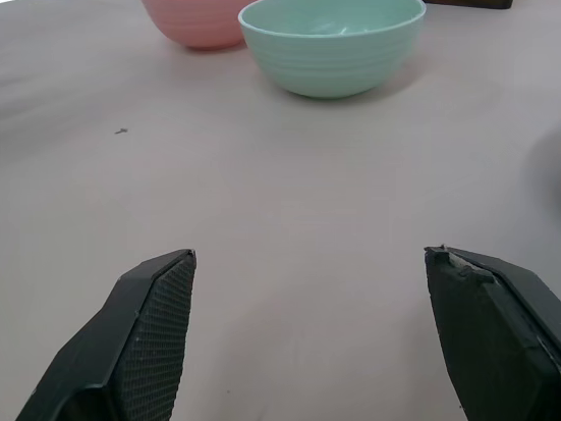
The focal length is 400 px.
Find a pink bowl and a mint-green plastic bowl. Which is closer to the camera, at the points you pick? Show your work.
Pink bowl: pixel (193, 7), depth ≈ 33.8 cm
Mint-green plastic bowl: pixel (347, 59), depth ≈ 24.7 cm
Comparison: 24.7 < 33.8
Answer: mint-green plastic bowl
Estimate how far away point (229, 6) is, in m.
0.341
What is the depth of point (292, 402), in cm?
12.4
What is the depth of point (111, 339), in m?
0.062
